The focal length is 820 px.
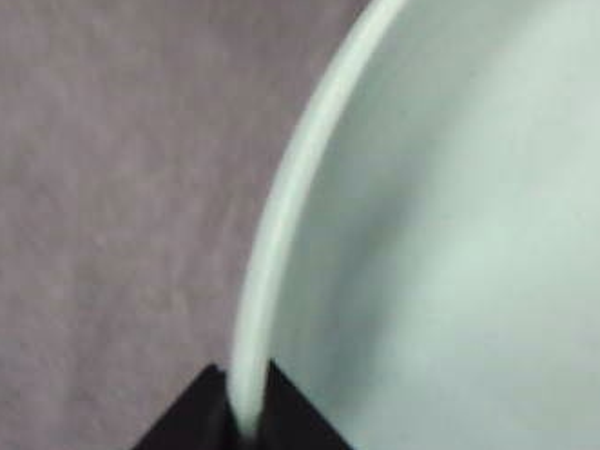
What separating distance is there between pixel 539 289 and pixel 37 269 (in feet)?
0.651

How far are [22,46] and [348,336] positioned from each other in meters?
0.229

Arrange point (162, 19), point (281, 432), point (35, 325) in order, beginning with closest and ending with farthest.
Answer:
1. point (281, 432)
2. point (35, 325)
3. point (162, 19)

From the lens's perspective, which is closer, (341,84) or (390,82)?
(341,84)

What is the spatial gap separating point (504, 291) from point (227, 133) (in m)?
0.171

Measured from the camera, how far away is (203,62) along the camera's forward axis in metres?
0.321

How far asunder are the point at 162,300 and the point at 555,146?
0.580ft

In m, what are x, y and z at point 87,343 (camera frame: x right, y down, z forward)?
(-0.078, 0.044, 0.299)

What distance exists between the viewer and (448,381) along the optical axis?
0.163 meters

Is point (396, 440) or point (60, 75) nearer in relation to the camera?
point (396, 440)

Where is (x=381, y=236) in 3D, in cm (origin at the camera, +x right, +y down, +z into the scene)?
(1.4, 0.2, 14.7)

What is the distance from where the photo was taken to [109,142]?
0.313 m

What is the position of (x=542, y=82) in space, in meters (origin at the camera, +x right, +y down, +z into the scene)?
(0.045, -0.027, 0.157)

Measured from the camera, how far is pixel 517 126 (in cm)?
15.8

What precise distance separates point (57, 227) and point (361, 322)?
0.621ft

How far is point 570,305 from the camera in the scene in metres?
0.173

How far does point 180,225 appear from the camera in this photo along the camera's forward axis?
30.7cm

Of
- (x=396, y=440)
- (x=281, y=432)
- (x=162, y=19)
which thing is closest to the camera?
(x=281, y=432)

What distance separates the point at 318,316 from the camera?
0.458ft

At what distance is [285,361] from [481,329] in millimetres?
49

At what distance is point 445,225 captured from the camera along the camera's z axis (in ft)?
0.513

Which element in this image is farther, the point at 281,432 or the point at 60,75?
the point at 60,75

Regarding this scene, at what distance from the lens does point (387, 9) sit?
0.118 meters
